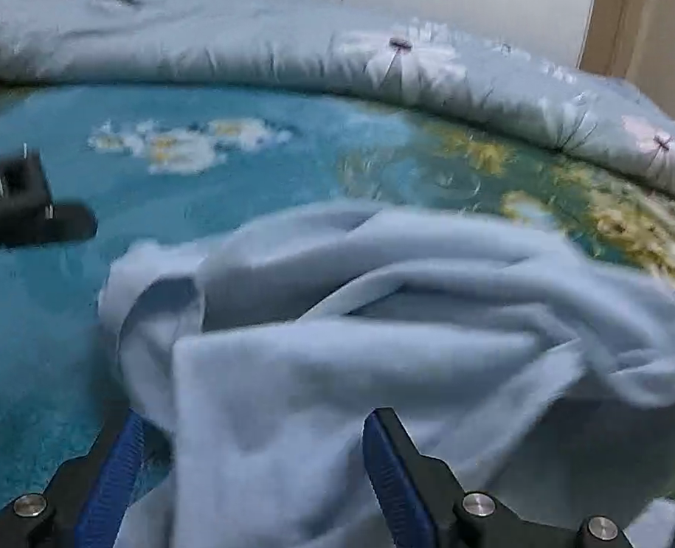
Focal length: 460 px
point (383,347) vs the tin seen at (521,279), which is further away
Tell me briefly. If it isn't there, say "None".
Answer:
None
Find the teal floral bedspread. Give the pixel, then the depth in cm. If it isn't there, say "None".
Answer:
(105,192), 34.3 cm
